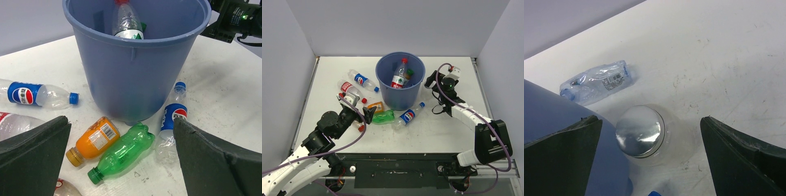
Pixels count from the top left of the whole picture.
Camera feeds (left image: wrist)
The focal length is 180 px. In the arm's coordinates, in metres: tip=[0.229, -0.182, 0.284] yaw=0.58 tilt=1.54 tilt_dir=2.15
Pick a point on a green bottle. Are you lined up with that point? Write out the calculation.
Green bottle: pixel (123, 151)
Going straight down, the gripper lands at: (116, 188)
Offset right in the picture: about 0.012 m
Offset up in the picture: about 0.063 m
Picture right, in the arm's axes = (cos(yaw), sin(yaw)) = (cos(0.58), sin(0.58)) = (0.836, 0.548)
Picture up, in the arm's axes = (-sin(yaw), cos(yaw)) = (-0.548, 0.836)
Move = offset right * picture right + offset up * picture up = 0.012 * (0.836, 0.548) + 0.063 * (-0.548, 0.836) = (-0.024, 0.059) m
New position = tip + move = (0.229, -0.182) + (-0.024, 0.059) = (0.205, -0.123) m
Length of the move = sqrt((-0.024)^2 + 0.059^2) = 0.064 m
Lined up (within 0.02 m)? 0.064 >= 0.02, so no
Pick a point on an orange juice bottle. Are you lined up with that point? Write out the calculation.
Orange juice bottle: pixel (93, 141)
Going straight down, the gripper lands at: (116, 188)
Offset right in the picture: about -0.052 m
Offset up in the picture: about 0.079 m
Picture right, in the arm's axes = (cos(yaw), sin(yaw)) = (cos(0.58), sin(0.58)) = (0.836, 0.548)
Picture up, in the arm's axes = (-sin(yaw), cos(yaw)) = (-0.548, 0.836)
Move = offset right * picture right + offset up * picture up = -0.052 * (0.836, 0.548) + 0.079 * (-0.548, 0.836) = (-0.087, 0.038) m
New position = tip + move = (0.229, -0.182) + (-0.087, 0.038) = (0.142, -0.144) m
Length of the move = sqrt((-0.087)^2 + 0.038^2) = 0.095 m
Lined up (within 0.02 m)? 0.095 >= 0.02, so no
